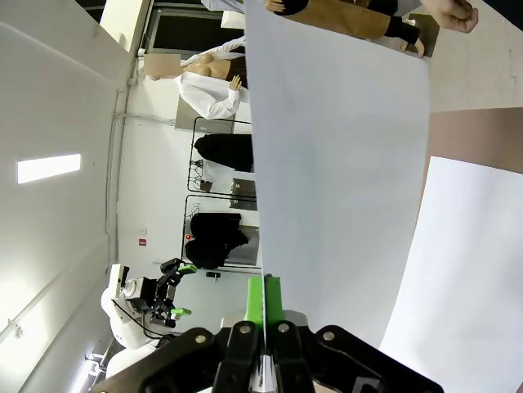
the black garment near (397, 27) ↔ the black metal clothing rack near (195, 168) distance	341.9 cm.
